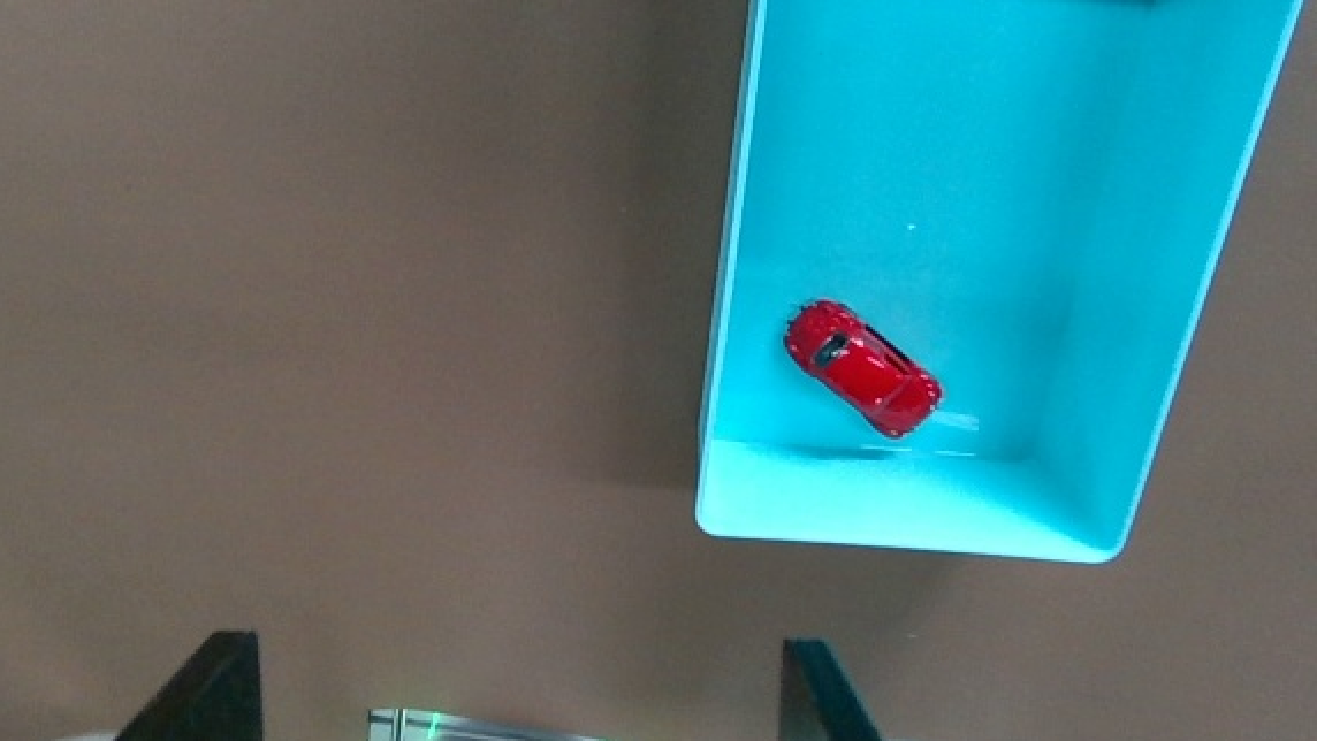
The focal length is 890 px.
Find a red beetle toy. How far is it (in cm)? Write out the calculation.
Location: (859, 369)
Endpoints: (796, 315), (925, 419)
Size in pixels = √((925 − 796)² + (419 − 315)²) = 166 px
Actual size ≈ 9.8 cm
Distance from the camera = focal length × actual size / size in pixels = 890 × 9.8 / 166 = 52.5 cm
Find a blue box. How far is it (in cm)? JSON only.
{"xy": [892, 493], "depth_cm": 53.1}
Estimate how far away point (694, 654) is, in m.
0.633
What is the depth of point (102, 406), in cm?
58.2
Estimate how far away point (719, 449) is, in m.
0.570
